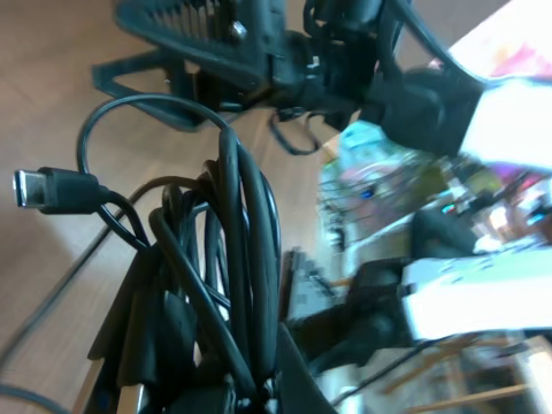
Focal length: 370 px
- range to the point at (x=204, y=135): 538 millimeters
- the point at (x=439, y=269) depth value: 349 millimeters
- camera depth of the point at (x=97, y=83): 256 millimeters
- the point at (x=110, y=44) depth: 482 millimeters
- distance the point at (x=204, y=135) to the point at (x=439, y=269): 357 millimeters
- the point at (x=246, y=189) z distance from camera: 87 millimeters
- the point at (x=73, y=244) distance from viewpoint: 310 millimeters
- sensor-to-point at (x=428, y=90) distance: 270 millimeters
